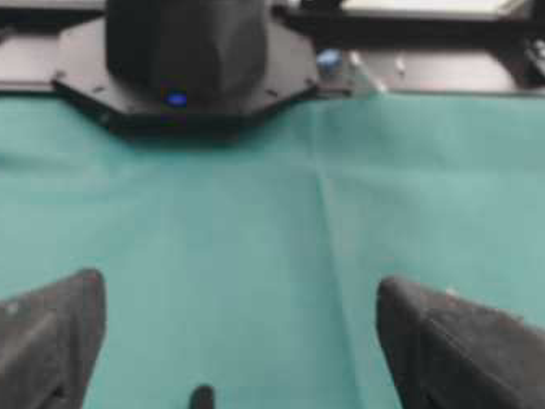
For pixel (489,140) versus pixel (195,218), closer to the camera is pixel (195,218).
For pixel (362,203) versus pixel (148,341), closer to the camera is pixel (148,341).
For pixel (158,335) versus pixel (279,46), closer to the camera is pixel (158,335).
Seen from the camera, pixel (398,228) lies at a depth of 0.64 m.
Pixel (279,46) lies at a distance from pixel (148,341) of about 0.37 m.
